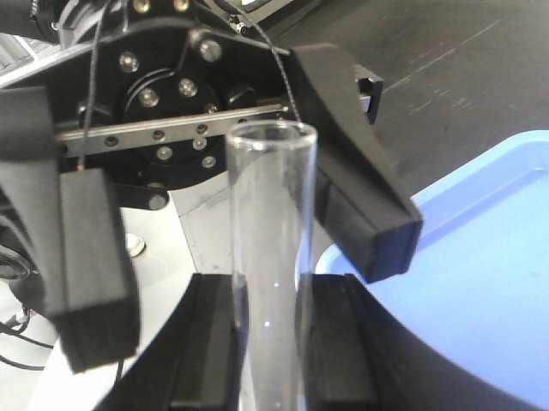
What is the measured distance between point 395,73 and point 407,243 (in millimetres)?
533

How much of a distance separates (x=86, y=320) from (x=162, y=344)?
15 mm

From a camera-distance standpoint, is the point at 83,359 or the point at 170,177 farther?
the point at 170,177

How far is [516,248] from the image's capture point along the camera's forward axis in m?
0.356

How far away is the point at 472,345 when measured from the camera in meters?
0.315

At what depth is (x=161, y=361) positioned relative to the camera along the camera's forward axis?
78 millimetres

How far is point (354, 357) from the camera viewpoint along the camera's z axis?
8.1cm

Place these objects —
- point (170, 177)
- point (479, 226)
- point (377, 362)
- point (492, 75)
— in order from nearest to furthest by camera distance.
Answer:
point (377, 362) < point (170, 177) < point (479, 226) < point (492, 75)

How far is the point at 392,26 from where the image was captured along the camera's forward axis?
0.685 metres

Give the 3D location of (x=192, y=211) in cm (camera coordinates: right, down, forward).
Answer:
(-11.5, 2.5, 59.5)

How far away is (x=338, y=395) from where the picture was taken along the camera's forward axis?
0.070 m

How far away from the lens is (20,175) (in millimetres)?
105

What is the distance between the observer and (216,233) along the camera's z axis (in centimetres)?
52.9

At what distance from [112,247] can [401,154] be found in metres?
0.434

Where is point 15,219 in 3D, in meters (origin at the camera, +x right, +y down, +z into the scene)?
(-0.062, 0.006, 0.103)

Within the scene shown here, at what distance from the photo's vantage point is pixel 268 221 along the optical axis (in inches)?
3.75

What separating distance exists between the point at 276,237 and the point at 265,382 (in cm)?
3.7

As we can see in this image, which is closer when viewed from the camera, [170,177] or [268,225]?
[268,225]

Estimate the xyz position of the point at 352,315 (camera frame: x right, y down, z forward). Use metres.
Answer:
(0.017, 0.027, 0.094)

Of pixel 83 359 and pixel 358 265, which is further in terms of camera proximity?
pixel 358 265

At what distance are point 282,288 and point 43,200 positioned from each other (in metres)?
0.059

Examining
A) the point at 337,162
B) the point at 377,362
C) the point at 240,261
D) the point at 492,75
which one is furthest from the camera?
the point at 492,75

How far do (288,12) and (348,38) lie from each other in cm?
20.6
